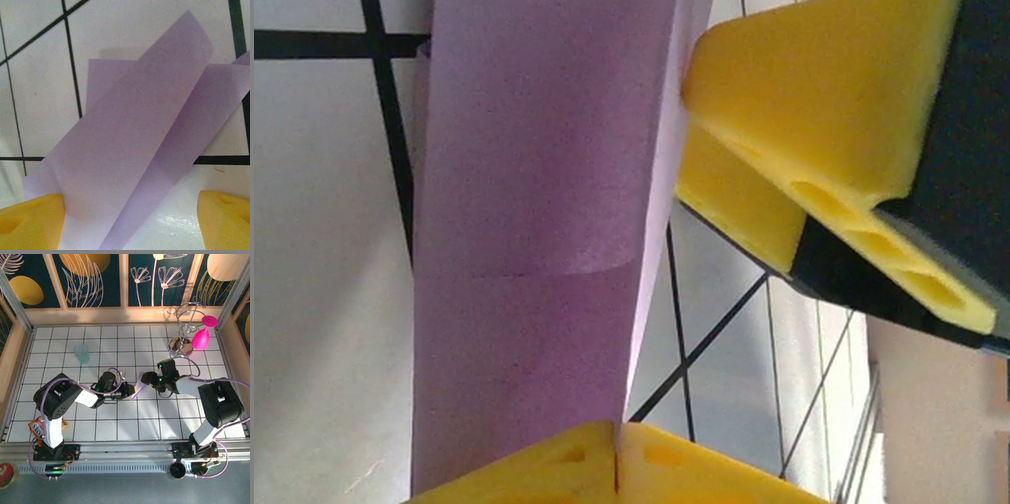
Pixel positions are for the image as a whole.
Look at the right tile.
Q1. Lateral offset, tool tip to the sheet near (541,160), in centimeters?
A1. left: 1.2cm

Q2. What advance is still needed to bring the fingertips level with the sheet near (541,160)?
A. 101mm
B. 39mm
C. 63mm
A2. B. 39mm

